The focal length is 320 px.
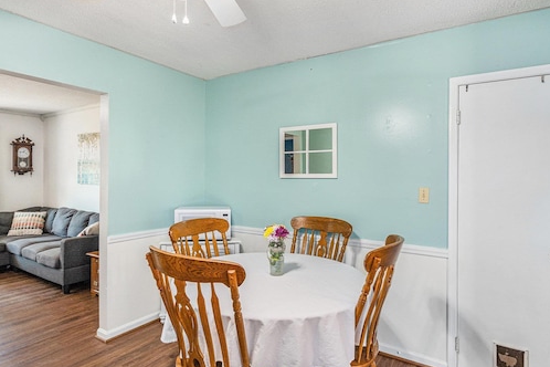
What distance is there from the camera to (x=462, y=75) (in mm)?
2236

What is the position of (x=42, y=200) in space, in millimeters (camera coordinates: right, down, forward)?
(-4242, 315, 5892)

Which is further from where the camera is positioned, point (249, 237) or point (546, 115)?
point (249, 237)

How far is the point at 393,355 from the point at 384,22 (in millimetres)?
2402

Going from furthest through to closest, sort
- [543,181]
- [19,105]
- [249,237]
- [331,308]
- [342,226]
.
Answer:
[19,105] → [249,237] → [342,226] → [543,181] → [331,308]

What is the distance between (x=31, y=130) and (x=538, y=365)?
7.30 m

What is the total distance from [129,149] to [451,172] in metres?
2.58

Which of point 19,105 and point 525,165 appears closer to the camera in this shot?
point 525,165

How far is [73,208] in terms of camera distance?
531 cm

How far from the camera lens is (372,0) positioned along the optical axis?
1960 mm

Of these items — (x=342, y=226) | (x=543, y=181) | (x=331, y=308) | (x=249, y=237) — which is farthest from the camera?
(x=249, y=237)

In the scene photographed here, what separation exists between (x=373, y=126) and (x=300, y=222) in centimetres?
96

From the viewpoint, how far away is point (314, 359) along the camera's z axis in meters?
1.38

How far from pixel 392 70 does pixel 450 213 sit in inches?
45.0

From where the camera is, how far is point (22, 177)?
18.5ft

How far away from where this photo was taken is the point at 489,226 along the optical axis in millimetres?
2128

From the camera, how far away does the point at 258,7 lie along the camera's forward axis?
2.05 metres

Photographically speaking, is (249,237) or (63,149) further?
(63,149)

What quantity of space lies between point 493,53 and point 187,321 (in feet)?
7.99

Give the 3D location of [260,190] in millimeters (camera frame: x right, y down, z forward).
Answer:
(-148, 72, 3182)

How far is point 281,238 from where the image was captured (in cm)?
184

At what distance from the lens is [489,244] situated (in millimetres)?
2123

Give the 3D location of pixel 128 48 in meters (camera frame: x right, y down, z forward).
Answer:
(-1.22, -1.12, 2.72)
